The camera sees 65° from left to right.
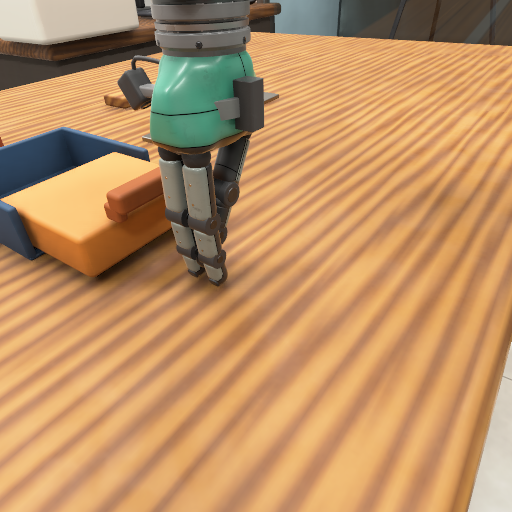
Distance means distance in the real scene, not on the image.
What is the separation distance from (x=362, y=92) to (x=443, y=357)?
2.170 feet

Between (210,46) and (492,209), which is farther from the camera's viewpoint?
(492,209)

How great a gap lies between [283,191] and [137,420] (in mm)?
304

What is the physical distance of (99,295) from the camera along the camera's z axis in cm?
33.1

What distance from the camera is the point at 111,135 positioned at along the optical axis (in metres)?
0.648

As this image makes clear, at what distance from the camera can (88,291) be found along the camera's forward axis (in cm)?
33.6

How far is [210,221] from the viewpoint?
288mm

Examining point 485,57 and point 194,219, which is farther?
point 485,57

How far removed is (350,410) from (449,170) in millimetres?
371

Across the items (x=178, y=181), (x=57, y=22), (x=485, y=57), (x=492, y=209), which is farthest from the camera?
(x=57, y=22)

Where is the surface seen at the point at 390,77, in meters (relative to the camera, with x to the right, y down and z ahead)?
(0.295, -0.392, 0.882)

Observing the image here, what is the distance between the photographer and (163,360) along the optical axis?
0.274 metres

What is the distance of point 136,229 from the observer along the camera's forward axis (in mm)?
358

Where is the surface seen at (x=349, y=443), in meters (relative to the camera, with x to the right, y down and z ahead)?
(0.052, 0.104, 0.222)

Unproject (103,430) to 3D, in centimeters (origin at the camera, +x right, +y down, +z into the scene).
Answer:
(-8.9, 10.2, 23.4)

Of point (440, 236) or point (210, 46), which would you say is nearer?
point (210, 46)

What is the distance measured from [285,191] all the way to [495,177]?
9.81 inches

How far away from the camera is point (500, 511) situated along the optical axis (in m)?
0.884

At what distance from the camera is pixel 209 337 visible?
289mm

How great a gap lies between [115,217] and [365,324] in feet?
0.690

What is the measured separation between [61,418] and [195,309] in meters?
0.115

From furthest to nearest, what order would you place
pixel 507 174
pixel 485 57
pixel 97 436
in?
1. pixel 485 57
2. pixel 507 174
3. pixel 97 436

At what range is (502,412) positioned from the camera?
107.3 centimetres
